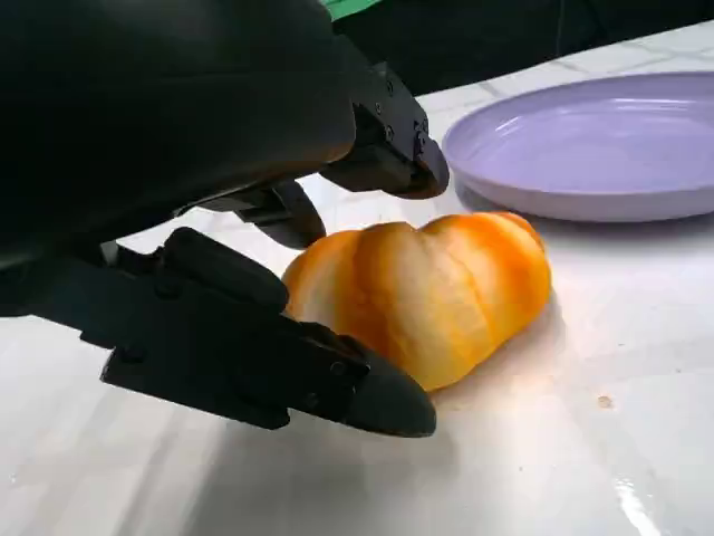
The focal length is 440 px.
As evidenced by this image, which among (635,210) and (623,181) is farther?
(623,181)

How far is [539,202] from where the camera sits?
0.678 feet

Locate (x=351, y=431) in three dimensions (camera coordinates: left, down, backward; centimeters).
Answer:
(0.4, 5.5, -15.0)

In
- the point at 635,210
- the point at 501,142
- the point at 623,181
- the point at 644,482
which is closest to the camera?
the point at 644,482

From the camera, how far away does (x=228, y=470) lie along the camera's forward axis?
148mm

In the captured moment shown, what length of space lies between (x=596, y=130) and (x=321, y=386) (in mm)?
298

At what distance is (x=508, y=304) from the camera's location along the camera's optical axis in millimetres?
143

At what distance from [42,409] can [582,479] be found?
0.218 m

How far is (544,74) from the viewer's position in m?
0.485

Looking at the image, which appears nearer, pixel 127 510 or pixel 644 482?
pixel 644 482

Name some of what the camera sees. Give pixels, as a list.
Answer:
- bread [430,295]

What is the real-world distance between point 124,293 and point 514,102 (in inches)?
12.47

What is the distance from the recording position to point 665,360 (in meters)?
0.145

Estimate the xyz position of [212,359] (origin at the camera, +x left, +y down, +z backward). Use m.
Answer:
(0.030, 0.018, -0.087)

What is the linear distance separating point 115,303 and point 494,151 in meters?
0.278

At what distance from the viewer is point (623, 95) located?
1.027 feet

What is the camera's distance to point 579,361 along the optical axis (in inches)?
6.04

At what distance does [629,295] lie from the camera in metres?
0.175
